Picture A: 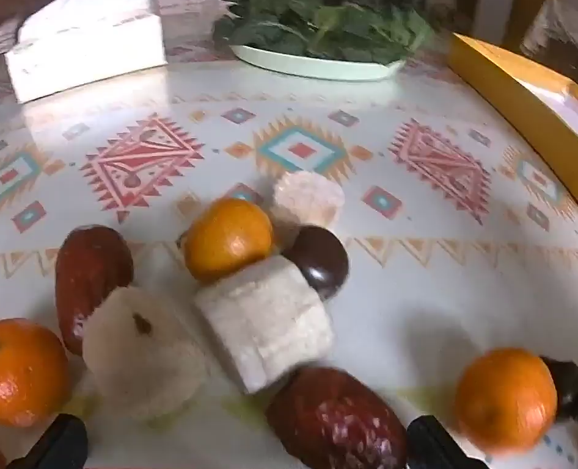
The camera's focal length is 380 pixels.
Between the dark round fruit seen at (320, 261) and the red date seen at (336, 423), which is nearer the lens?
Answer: The red date
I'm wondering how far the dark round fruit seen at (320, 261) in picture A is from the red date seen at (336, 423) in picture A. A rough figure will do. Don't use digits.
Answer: Six centimetres
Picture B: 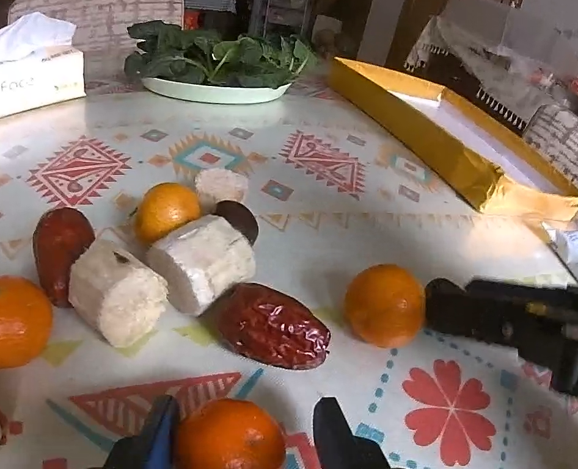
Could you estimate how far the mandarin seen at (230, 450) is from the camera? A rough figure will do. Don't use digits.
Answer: Nine centimetres
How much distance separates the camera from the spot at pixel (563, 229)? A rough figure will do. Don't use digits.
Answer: Thirty-seven centimetres
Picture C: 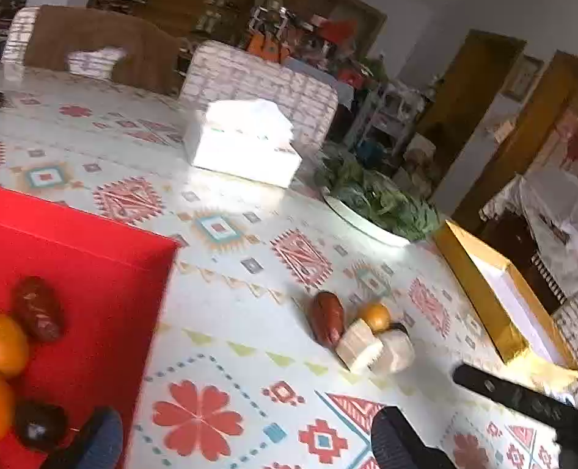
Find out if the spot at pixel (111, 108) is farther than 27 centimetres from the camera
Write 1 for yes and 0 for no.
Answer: 1
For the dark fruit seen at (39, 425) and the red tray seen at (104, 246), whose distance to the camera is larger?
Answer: The red tray
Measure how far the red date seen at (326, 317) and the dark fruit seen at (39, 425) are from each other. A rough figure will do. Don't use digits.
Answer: Twenty-one centimetres
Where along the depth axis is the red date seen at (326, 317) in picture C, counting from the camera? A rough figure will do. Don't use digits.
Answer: Twenty-eight centimetres
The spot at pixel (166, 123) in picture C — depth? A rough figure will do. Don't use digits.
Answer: Fifty-five centimetres
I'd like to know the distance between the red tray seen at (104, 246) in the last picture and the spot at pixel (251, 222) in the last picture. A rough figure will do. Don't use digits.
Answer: Eighteen centimetres
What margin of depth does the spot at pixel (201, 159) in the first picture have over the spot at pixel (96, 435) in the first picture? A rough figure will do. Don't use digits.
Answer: Eleven centimetres
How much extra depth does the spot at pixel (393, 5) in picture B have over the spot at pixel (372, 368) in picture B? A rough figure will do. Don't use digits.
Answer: Two hundred thirty centimetres
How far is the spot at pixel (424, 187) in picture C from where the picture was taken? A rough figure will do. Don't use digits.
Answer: Three hundred forty-five centimetres
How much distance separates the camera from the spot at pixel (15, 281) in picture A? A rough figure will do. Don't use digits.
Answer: Thirteen centimetres
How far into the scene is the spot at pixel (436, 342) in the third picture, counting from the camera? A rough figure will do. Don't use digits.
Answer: Thirty-nine centimetres
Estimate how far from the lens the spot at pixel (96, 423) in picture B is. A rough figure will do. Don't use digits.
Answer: Ten centimetres
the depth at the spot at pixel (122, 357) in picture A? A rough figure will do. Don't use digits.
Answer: Nine centimetres
